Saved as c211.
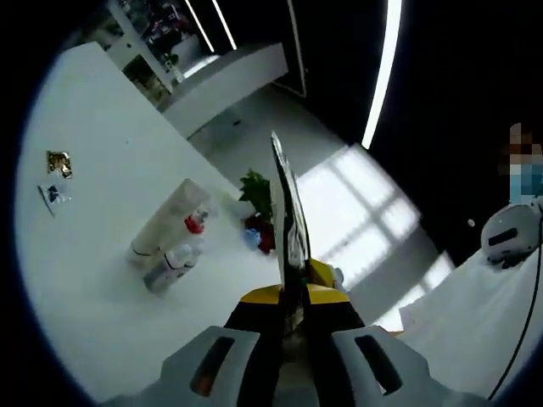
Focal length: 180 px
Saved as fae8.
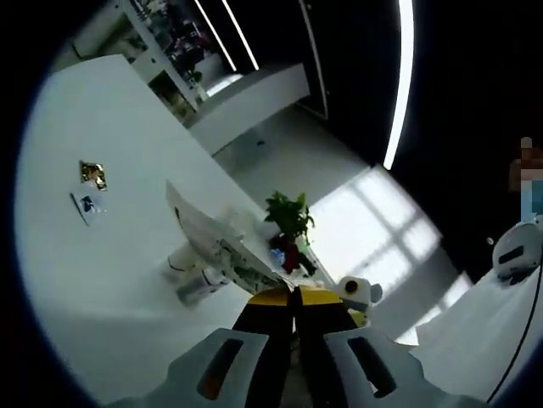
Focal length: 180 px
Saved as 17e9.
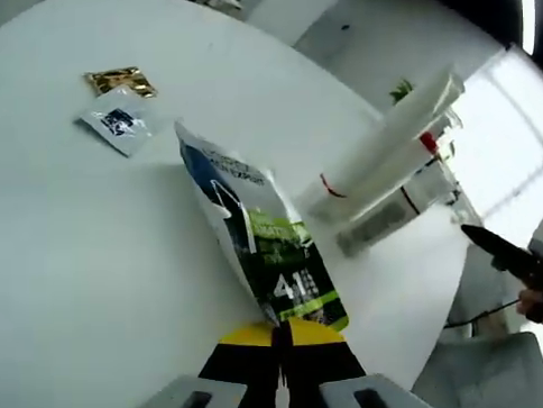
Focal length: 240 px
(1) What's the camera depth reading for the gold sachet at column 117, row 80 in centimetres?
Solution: 17 cm
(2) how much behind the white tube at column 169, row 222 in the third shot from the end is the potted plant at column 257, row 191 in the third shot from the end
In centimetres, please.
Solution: 90 cm
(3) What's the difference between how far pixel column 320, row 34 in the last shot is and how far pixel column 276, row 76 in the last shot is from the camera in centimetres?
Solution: 218 cm
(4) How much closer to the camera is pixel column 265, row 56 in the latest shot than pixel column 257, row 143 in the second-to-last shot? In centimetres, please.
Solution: 274 cm
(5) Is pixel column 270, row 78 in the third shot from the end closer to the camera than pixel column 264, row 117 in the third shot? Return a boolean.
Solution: false
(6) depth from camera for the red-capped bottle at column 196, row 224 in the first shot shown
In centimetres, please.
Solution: 26 cm
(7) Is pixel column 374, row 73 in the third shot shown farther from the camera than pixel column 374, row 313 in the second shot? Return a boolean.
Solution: true
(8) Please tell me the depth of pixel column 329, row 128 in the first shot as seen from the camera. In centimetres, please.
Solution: 285 cm
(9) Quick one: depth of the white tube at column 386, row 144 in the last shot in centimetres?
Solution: 16 cm
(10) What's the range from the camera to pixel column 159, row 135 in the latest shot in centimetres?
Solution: 17 cm
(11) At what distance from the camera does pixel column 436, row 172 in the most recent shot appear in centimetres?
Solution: 15 cm
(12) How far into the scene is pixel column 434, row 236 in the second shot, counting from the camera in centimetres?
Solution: 208 cm
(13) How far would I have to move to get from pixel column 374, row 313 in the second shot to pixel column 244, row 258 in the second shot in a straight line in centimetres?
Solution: 255 cm
